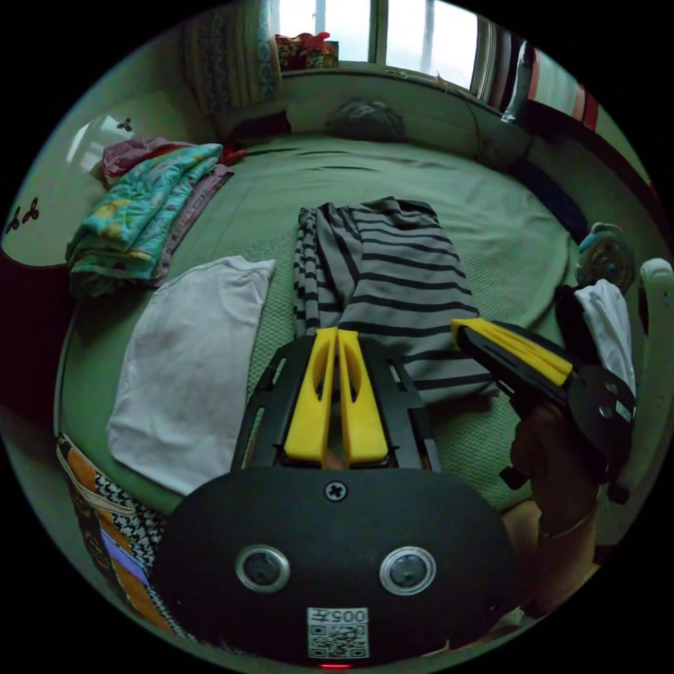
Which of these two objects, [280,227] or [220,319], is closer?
[220,319]

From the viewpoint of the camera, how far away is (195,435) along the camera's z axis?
8.12 inches

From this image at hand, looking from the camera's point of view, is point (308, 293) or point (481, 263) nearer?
point (308, 293)

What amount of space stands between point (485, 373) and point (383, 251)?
21.4cm

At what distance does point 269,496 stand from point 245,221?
48.5cm

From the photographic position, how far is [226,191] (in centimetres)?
44.1

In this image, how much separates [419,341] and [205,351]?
0.921ft

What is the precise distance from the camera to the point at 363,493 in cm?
4.6

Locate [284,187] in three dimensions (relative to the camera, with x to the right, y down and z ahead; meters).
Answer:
(-0.149, -0.421, 0.423)

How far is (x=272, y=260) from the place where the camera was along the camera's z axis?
11.20 inches

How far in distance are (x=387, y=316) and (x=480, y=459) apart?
9.14 inches

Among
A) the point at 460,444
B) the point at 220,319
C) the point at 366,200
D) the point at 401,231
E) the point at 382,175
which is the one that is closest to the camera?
the point at 460,444

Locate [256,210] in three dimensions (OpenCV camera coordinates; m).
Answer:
(-0.196, -0.312, 0.379)

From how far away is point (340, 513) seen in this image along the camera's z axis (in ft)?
0.135

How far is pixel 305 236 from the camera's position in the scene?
28.8 centimetres

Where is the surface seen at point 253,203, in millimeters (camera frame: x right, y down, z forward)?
(-216, -350, 394)

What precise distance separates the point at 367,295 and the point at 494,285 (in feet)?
0.895

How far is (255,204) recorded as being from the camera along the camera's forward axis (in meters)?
0.391

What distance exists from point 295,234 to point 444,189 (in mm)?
504

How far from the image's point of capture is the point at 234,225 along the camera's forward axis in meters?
0.359

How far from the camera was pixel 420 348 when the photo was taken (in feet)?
0.714

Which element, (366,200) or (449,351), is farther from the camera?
(366,200)

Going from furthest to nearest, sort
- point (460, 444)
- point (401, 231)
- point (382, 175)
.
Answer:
1. point (382, 175)
2. point (401, 231)
3. point (460, 444)
